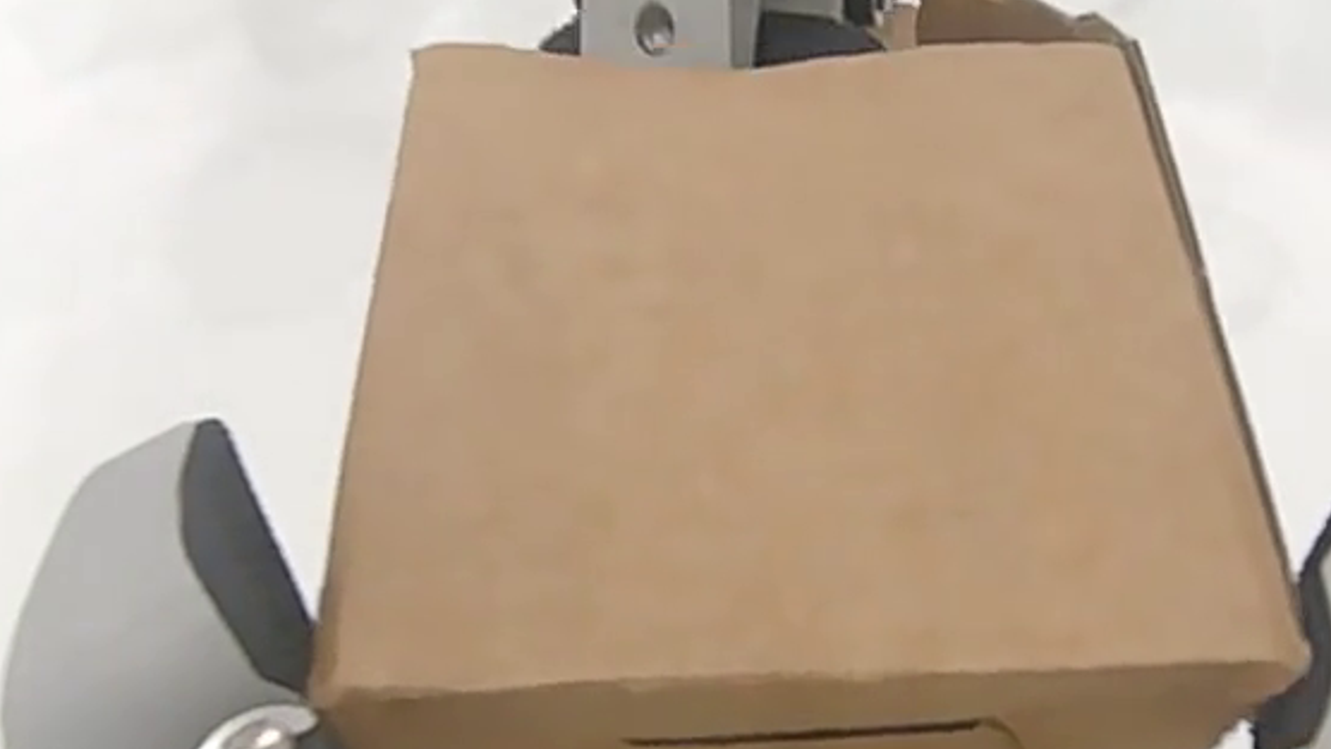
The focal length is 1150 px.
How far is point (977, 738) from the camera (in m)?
0.100
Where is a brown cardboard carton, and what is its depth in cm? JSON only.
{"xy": [803, 518], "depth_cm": 9.4}
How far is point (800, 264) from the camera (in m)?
0.110
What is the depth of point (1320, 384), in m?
0.209
